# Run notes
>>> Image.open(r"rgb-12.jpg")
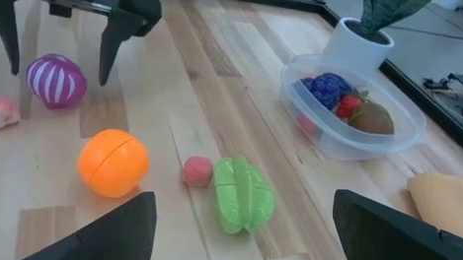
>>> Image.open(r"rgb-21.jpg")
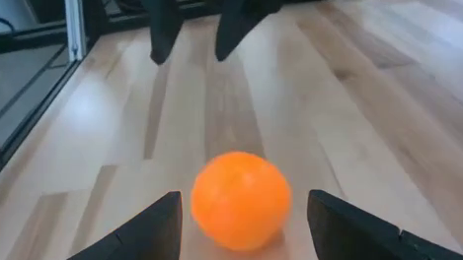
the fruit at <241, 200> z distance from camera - 15.3 centimeters
